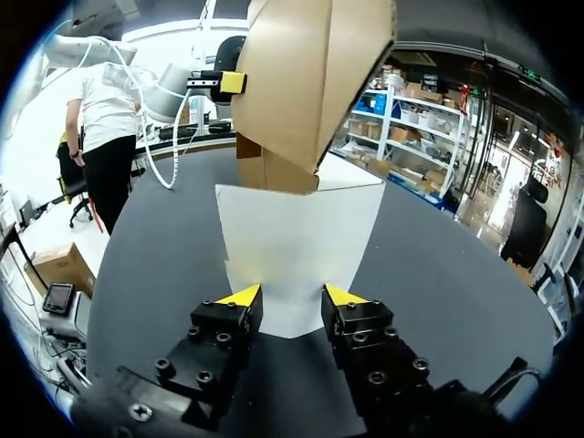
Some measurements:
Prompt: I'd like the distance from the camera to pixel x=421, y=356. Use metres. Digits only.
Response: 0.117

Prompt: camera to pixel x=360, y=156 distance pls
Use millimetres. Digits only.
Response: 2688

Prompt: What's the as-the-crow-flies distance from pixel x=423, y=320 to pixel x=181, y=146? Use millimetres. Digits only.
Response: 1440

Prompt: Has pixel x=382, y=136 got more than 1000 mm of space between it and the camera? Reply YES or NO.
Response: YES

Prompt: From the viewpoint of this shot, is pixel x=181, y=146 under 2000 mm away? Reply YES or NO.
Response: YES

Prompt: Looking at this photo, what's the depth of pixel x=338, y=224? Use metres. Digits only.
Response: 0.086

